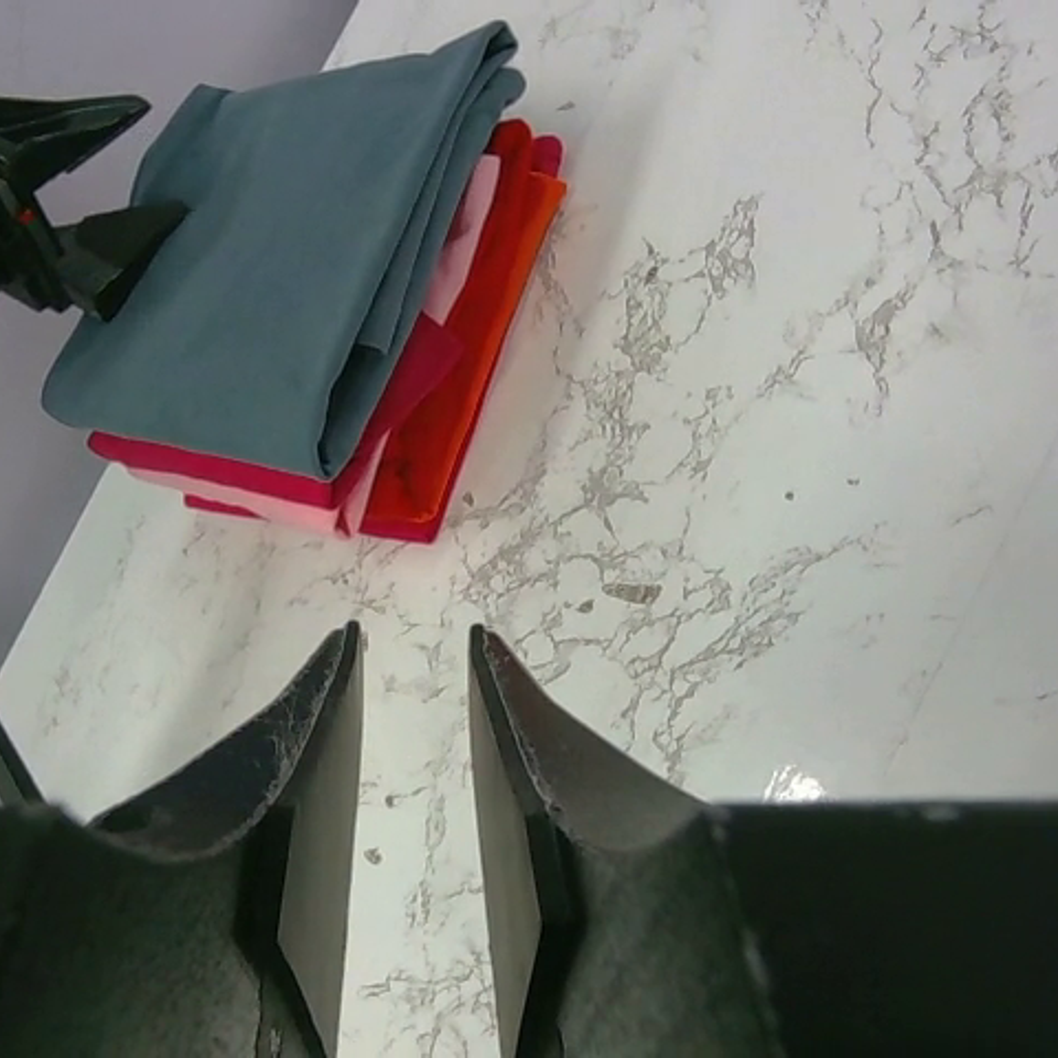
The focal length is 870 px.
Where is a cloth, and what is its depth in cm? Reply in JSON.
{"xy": [422, 461], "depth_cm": 42.1}
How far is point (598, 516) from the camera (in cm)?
37.7
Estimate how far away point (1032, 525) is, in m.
0.272
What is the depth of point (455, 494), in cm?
43.5
